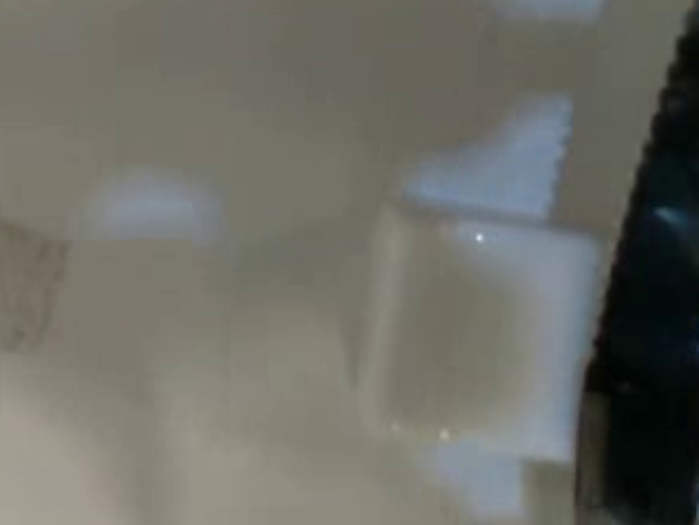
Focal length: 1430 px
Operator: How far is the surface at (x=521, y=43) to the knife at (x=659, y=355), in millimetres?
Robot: About 48 millimetres.
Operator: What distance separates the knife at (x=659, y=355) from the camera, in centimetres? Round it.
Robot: About 19 centimetres.
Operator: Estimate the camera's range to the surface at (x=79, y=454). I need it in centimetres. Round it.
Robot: About 22 centimetres.
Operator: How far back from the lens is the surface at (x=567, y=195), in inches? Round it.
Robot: About 8 inches.
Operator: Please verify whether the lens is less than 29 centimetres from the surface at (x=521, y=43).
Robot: Yes.
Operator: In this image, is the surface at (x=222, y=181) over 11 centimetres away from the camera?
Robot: Yes.
